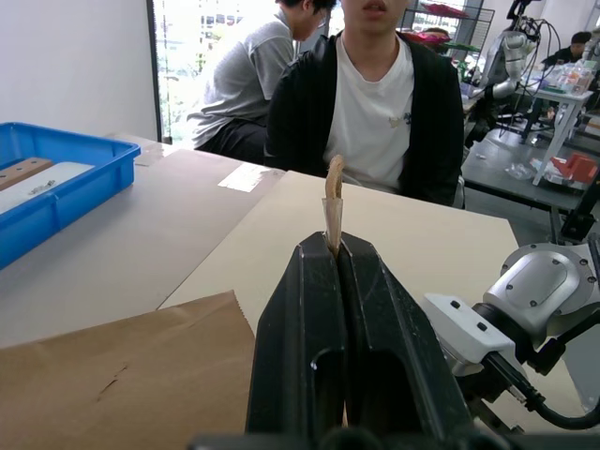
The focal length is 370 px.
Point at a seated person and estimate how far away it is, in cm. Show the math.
Position in the image: (376, 112)
Edge pixels: (285, 71), (461, 110)
Size in pixels = √((461 − 285)² + (110 − 71)²) = 180 px
Actual size ≈ 43.5 cm
Depth = focal length × actual size ÷ size in pixels = 370 × 43.5 ÷ 180 = 89.4 cm
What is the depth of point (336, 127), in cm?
90.4
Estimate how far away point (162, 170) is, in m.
0.664
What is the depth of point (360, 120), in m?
0.890
